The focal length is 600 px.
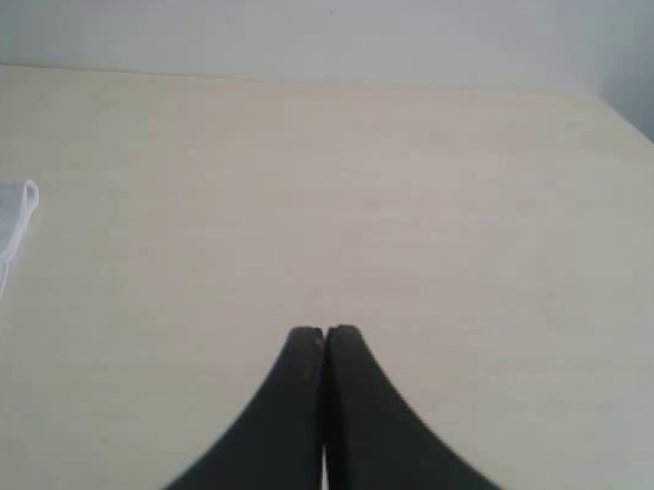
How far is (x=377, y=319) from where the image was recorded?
392 mm

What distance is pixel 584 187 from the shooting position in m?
0.562

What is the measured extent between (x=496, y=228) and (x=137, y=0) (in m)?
0.431

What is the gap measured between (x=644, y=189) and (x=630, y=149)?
86 millimetres

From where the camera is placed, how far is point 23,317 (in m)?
0.357

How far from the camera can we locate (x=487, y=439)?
1.082 feet

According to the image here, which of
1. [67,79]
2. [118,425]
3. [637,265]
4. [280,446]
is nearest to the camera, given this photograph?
[280,446]

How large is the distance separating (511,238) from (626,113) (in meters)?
0.396

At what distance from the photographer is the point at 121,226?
1.439ft

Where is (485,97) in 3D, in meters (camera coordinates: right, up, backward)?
(0.190, 0.177, -0.710)

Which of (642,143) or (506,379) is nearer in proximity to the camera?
(506,379)

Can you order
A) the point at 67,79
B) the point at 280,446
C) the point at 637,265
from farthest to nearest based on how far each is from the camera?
the point at 67,79, the point at 637,265, the point at 280,446

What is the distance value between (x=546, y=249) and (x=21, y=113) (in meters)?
0.486

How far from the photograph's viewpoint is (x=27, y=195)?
442 millimetres

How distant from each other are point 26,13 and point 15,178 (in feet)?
0.807

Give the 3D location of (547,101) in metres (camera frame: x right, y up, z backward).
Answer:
(0.267, 0.174, -0.720)

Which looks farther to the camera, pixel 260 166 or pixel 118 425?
pixel 260 166

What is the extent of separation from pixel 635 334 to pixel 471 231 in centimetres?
13.6

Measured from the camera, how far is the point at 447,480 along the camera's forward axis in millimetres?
70

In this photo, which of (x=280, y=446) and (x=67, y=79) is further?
(x=67, y=79)

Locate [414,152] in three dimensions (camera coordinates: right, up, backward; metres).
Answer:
(0.085, 0.091, -0.580)

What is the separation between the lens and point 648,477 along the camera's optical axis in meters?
0.324

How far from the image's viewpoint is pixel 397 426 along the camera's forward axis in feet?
0.270
